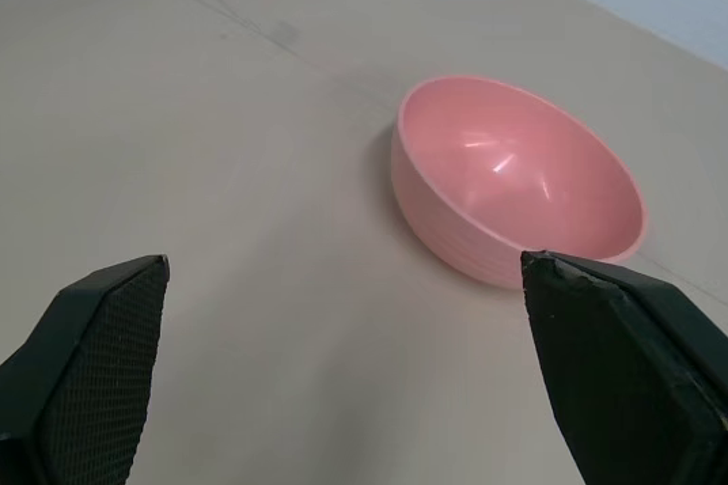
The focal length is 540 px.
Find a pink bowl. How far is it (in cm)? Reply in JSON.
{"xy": [499, 175], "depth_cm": 32.5}
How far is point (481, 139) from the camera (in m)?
0.324
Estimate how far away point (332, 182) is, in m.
0.296
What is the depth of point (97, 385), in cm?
6.9
